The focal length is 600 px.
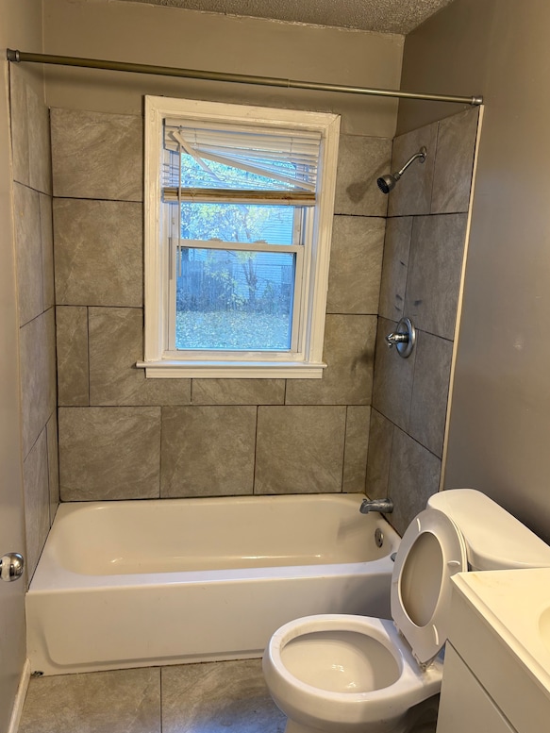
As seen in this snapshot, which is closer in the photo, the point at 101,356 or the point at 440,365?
the point at 440,365

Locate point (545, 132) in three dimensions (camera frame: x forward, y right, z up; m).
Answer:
(1.66, 0.74, 0.64)

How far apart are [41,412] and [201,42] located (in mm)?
1621

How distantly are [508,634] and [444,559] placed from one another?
1.46ft

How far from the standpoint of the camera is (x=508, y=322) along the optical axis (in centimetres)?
180

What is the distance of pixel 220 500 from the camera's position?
9.30 ft

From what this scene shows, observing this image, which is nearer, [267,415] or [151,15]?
[151,15]

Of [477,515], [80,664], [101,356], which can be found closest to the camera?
[477,515]

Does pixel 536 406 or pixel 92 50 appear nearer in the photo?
pixel 536 406

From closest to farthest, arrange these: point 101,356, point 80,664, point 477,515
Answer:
point 477,515, point 80,664, point 101,356

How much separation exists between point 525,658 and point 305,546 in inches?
73.6

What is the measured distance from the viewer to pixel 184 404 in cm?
274

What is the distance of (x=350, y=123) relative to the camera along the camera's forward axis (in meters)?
2.65

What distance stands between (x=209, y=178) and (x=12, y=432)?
1399 mm

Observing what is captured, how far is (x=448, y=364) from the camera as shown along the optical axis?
2.14m

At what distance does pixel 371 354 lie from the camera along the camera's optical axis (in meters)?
2.88

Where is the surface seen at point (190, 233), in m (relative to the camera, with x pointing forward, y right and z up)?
(2.67, -0.38, 0.59)

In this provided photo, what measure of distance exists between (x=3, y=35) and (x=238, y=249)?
4.06 feet

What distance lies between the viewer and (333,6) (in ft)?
7.63

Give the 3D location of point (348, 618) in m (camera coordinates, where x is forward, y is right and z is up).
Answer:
(1.89, 0.23, -0.79)

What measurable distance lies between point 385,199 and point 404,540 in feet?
5.12

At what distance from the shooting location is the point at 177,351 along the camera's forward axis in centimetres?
276

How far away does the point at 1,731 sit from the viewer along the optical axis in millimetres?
1755
